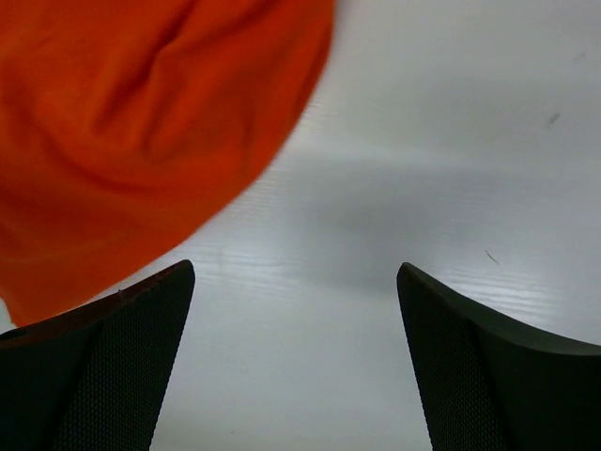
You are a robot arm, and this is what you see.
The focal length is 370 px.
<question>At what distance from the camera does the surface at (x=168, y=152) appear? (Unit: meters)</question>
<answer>0.226 meters</answer>
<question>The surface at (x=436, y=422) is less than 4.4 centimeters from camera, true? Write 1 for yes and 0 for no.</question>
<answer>0</answer>
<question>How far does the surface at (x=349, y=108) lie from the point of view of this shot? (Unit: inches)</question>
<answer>9.4 inches</answer>
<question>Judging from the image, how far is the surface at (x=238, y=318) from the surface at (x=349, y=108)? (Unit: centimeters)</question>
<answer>17.9 centimeters</answer>
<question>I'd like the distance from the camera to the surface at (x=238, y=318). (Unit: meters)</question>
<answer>0.291 meters</answer>
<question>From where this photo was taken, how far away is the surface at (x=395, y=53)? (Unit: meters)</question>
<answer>0.227 meters</answer>
